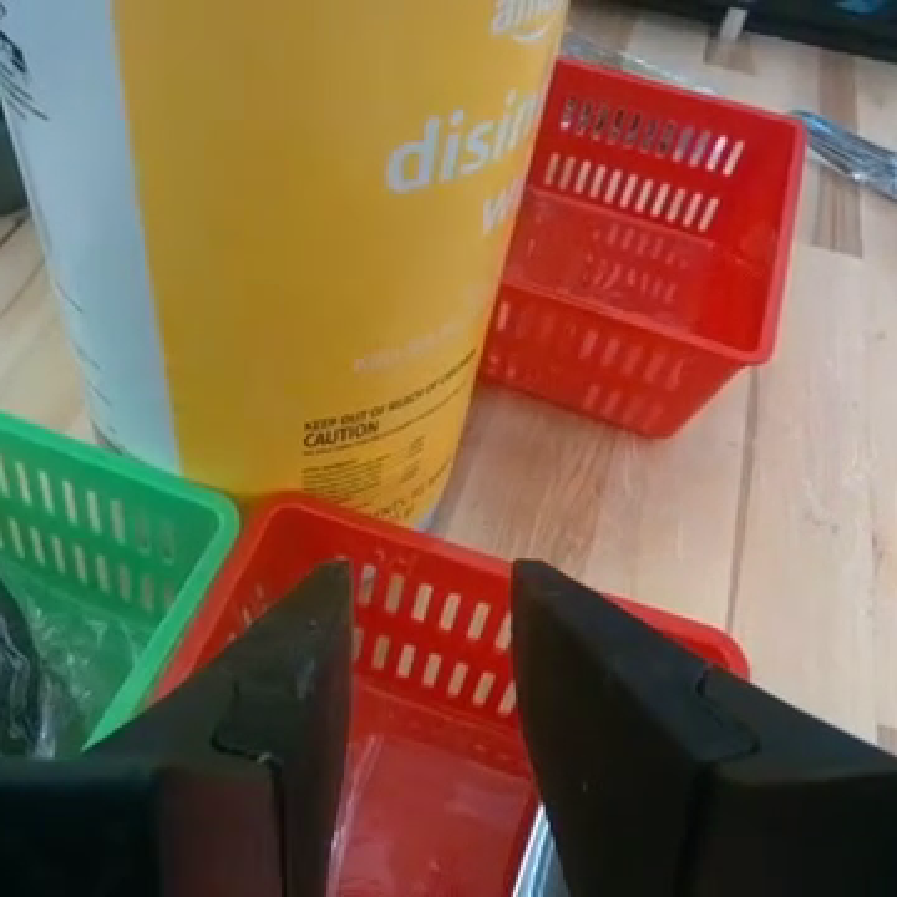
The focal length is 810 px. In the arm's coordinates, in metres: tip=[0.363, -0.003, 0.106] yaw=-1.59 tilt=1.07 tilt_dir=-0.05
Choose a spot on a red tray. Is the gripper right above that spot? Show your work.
Red tray: at (439, 798)
Where the gripper would land: (386, 847)
Error right in the image ~ 0.014 m
Error up in the image ~ 0.011 m
Image right, in the arm's axes = (cos(yaw), sin(yaw)) = (cos(-1.59), sin(-1.59)) = (-0.019, -1.000)
Image up, in the arm's axes = (-sin(yaw), cos(yaw)) = (1.000, -0.019)
Move = error right * image right + error up * image up = 0.014 * (-0.019, -1.000) + 0.011 * (1.000, -0.019) = (0.011, -0.014) m
Target = tip + move = (0.363, -0.003) + (0.011, -0.014) = (0.374, -0.017) m
Length of the move = sqrt(0.011**2 + (-0.014)**2) = 0.018 m
Lined up (within 0.02 m)? 0.018 < 0.02, so yes
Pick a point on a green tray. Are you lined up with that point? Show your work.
Green tray: at (105, 536)
Where the gripper would land: (386, 847)
Error right in the image ~ -0.076 m
Error up in the image ~ 0.067 m
Image right, in the arm's axes = (cos(yaw), sin(yaw)) = (cos(-1.59), sin(-1.59)) = (-0.019, -1.000)
Image up, in the arm's axes = (-sin(yaw), cos(yaw)) = (1.000, -0.019)
Move = error right * image right + error up * image up = -0.076 * (-0.019, -1.000) + 0.067 * (1.000, -0.019) = (0.068, 0.075) m
Target = tip + move = (0.363, -0.003) + (0.068, 0.075) = (0.431, 0.072) m
Length of the move = sqrt(0.068**2 + 0.075**2) = 0.101 m
Lined up (within 0.02 m)? 0.101 >= 0.02, so no
